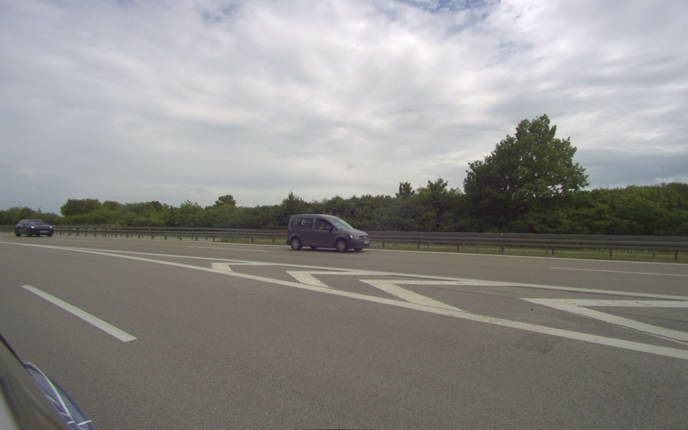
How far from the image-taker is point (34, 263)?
12.9m

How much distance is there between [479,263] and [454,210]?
93.5 ft

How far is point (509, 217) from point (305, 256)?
2677 centimetres

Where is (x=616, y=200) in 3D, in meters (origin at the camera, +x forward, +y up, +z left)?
(30.30, 1.10, -23.54)

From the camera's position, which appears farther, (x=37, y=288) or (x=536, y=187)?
(x=536, y=187)

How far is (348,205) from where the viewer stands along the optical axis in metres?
45.5

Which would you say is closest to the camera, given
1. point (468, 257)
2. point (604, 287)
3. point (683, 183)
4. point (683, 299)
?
point (683, 299)

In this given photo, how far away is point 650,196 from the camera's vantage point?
29.5 metres

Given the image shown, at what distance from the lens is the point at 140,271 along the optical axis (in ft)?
34.3

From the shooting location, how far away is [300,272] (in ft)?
32.7

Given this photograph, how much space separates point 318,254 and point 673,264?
41.9 feet

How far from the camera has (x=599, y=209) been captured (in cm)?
3008

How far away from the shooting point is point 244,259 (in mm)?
13704

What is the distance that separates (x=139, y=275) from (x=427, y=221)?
1262 inches

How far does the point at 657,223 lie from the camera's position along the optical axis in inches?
1074

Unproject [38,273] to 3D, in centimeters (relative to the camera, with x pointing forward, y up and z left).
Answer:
(1037, -168, 872)

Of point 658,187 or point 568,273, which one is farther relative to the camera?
point 658,187

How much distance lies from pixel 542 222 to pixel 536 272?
26.9 meters

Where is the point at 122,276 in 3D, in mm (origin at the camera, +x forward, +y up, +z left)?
(9500, -1622, 5743)

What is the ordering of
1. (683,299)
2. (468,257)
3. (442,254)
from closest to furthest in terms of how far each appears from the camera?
(683,299), (468,257), (442,254)

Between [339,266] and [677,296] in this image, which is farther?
[339,266]

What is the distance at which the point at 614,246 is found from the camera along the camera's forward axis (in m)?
13.9

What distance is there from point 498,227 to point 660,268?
982 inches
